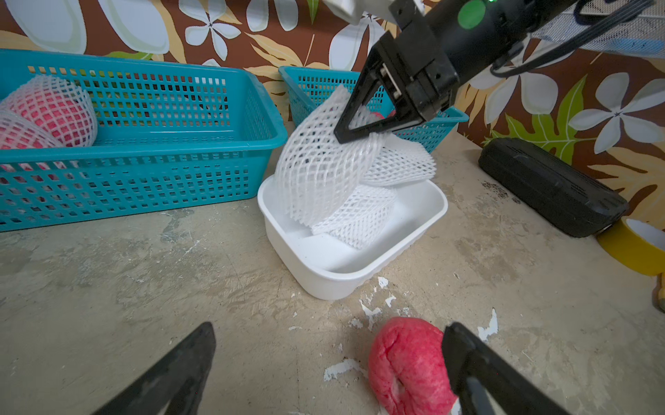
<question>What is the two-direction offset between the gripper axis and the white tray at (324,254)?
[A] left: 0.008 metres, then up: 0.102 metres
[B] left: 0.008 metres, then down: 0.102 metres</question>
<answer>[B]</answer>
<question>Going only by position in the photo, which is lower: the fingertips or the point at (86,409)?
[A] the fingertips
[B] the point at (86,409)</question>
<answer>[B]</answer>
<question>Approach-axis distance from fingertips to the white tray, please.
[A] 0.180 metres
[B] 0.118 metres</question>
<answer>[A]</answer>
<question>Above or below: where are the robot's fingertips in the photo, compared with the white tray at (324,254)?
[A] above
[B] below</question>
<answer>[B]</answer>
